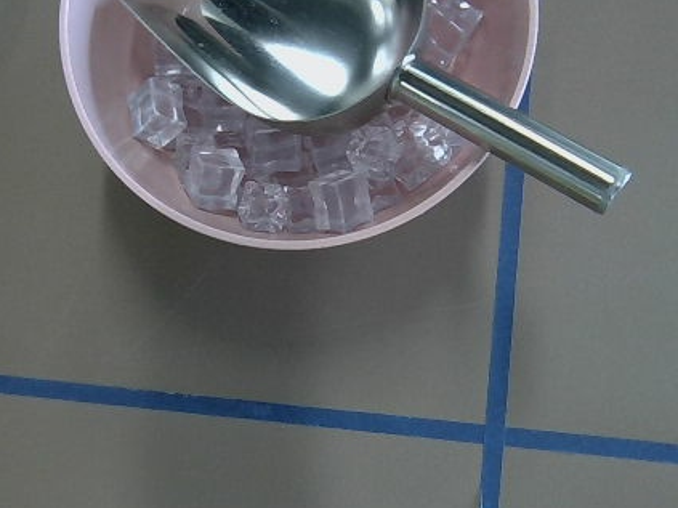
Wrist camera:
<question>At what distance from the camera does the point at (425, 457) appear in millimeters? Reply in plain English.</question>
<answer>The point at (425, 457) is at a depth of 384 mm.</answer>
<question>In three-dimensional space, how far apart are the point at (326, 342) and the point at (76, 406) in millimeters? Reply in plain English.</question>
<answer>Taking depth into account, the point at (326, 342) and the point at (76, 406) are 139 mm apart.</answer>
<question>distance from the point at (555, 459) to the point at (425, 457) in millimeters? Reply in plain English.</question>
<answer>distance from the point at (555, 459) to the point at (425, 457) is roughly 66 mm</answer>
